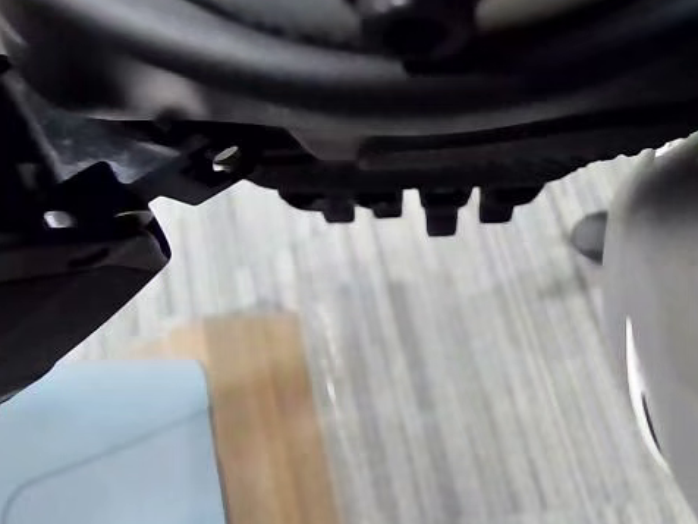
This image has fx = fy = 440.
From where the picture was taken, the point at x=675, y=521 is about fifty-five centimetres away.
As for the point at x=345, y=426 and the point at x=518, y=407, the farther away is the point at x=345, y=426.
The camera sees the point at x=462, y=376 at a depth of sixty-eight centimetres.
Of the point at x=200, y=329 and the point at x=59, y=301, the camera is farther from the point at x=200, y=329.
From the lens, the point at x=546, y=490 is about sixty-four centimetres away.
